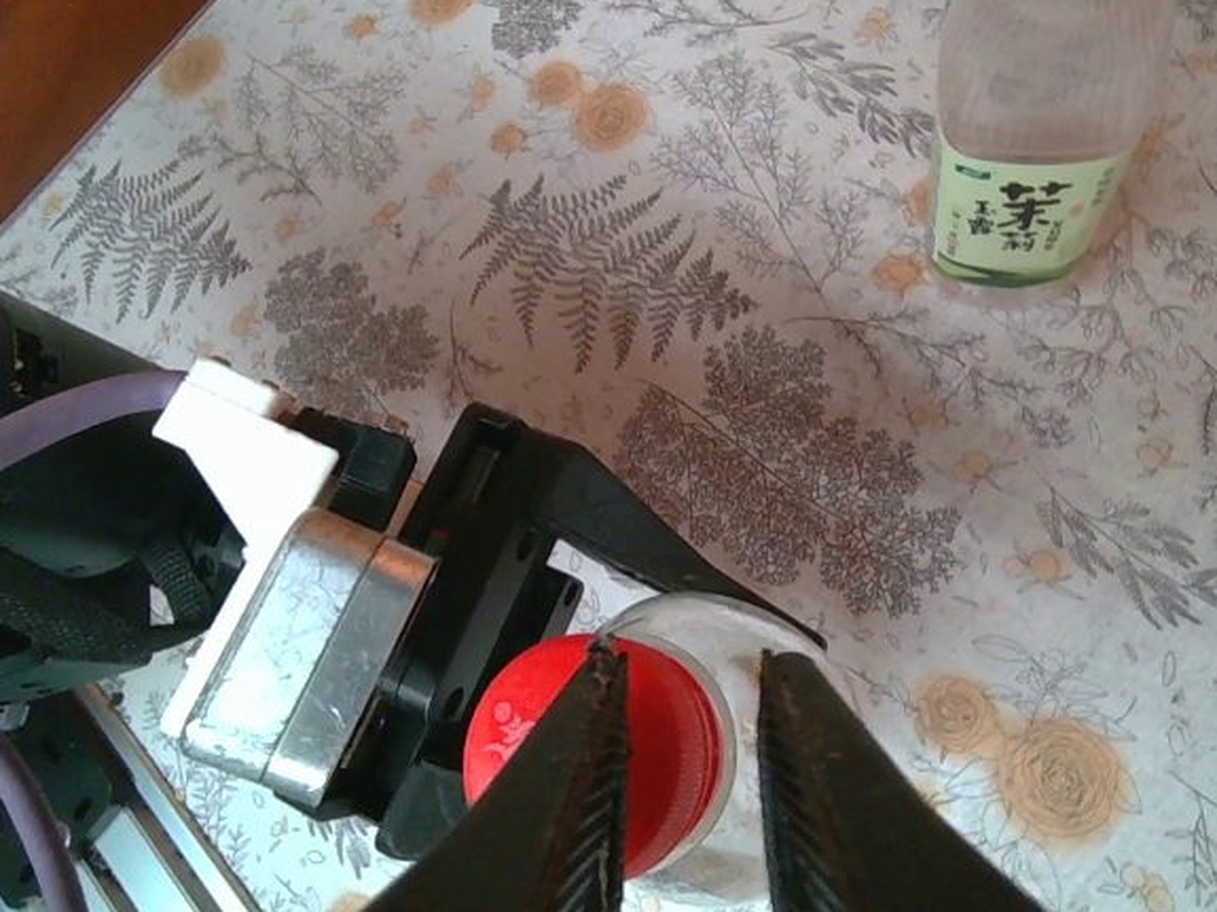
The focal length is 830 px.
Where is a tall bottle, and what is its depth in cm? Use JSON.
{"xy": [1048, 117], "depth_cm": 22.8}
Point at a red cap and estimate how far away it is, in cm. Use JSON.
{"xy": [504, 716], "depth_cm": 10.6}
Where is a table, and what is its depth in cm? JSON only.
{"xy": [636, 223], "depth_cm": 40.8}
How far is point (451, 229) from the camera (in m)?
0.433
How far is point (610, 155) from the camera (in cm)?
42.3
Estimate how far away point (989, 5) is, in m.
0.214
